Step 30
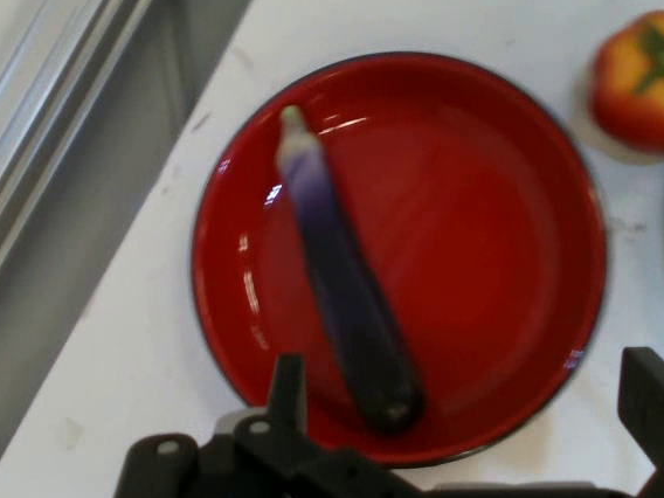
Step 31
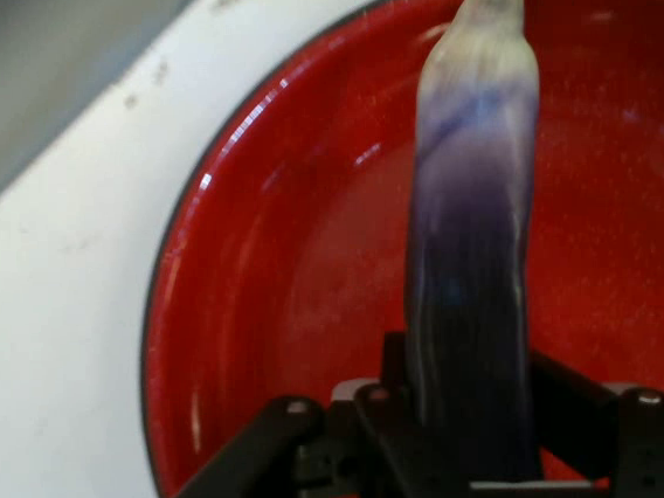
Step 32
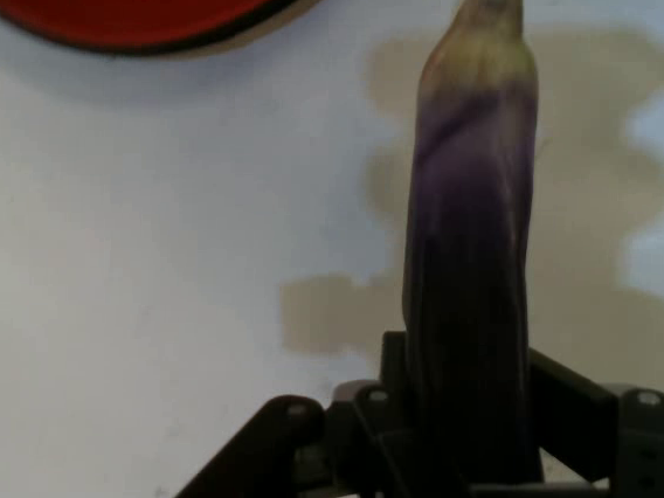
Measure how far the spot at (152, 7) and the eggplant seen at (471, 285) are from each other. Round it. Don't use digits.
seventeen centimetres

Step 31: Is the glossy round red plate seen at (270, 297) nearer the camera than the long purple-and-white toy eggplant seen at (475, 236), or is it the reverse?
the long purple-and-white toy eggplant

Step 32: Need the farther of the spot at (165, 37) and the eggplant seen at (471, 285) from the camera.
the spot at (165, 37)

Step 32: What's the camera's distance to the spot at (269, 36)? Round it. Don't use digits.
twenty-six centimetres

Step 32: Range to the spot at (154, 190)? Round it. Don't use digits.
twenty-nine centimetres

